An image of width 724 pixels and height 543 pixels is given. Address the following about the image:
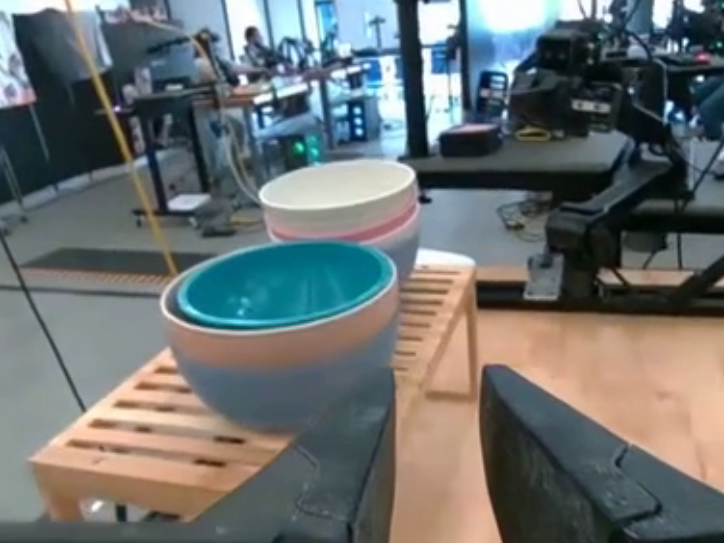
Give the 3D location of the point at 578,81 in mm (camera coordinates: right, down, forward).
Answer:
(265, -232, 756)

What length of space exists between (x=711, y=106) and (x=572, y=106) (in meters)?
3.79

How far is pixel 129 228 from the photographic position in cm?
486.3

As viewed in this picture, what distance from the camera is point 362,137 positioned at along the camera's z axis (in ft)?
19.58

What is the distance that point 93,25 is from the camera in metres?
5.17

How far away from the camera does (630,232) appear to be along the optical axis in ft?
3.90

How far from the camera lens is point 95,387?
262.8 centimetres

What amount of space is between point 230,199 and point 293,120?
3.216 feet

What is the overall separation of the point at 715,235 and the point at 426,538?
35.91 inches

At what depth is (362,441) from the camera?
0.244 ft

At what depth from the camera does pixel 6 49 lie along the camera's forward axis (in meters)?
5.67

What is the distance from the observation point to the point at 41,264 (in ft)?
14.06

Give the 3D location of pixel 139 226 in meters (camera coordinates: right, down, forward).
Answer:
(-1.708, -0.346, 4.893)

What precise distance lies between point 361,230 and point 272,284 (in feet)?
0.30

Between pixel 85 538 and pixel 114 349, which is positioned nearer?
pixel 85 538

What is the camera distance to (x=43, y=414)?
246.9cm

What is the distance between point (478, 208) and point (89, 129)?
13.201ft

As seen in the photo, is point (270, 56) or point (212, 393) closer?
point (212, 393)

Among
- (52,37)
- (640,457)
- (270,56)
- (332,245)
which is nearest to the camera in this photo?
(640,457)

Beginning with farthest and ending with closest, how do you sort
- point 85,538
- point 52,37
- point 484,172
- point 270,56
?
point 52,37
point 270,56
point 484,172
point 85,538

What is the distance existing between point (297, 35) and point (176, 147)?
4.875 feet

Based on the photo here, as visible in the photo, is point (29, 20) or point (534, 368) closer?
point (534, 368)

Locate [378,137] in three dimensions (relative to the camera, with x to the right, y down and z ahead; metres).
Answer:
(0.162, -1.269, 5.971)
